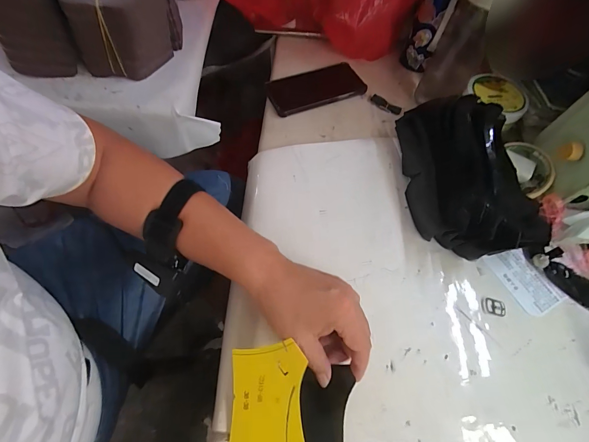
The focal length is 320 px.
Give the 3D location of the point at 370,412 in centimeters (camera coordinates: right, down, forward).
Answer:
(7.7, 19.4, 32.9)

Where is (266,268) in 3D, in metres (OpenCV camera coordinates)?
(-0.026, 0.045, 0.305)

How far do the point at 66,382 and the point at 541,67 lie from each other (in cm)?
79.3

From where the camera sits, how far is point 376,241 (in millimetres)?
432

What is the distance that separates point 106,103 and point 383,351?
0.506 m

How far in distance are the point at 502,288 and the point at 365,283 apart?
0.175 meters

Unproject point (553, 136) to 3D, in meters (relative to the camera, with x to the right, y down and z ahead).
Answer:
(0.378, -0.124, 0.473)

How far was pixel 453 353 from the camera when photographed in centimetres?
36.7

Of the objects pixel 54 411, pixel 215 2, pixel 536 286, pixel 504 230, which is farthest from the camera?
pixel 215 2

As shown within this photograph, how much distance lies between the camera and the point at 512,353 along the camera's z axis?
0.373 meters

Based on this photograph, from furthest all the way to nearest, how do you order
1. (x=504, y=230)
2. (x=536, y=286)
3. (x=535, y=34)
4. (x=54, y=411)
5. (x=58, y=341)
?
1. (x=535, y=34)
2. (x=536, y=286)
3. (x=504, y=230)
4. (x=58, y=341)
5. (x=54, y=411)

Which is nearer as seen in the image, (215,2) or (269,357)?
(269,357)

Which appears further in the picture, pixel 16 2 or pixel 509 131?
pixel 509 131

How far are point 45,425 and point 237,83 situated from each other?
3.125 ft

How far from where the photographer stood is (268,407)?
29.9cm

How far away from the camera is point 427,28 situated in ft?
1.950

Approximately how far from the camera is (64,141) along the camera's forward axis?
0.275 meters

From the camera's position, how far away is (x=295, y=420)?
0.948ft

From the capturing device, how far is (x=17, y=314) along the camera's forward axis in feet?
0.913

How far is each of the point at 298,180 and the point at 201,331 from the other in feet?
2.442

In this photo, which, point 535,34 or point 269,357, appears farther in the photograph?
point 535,34

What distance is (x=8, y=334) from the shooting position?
0.886 ft

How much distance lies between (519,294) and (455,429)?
0.187 m
